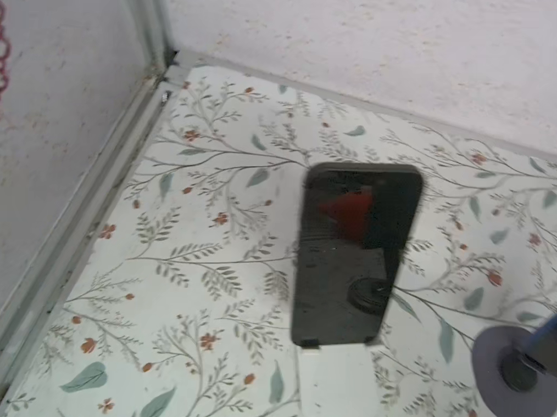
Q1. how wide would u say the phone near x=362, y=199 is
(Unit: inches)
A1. 2.6 inches wide.

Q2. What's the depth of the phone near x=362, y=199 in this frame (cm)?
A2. About 21.1 centimetres from the camera.

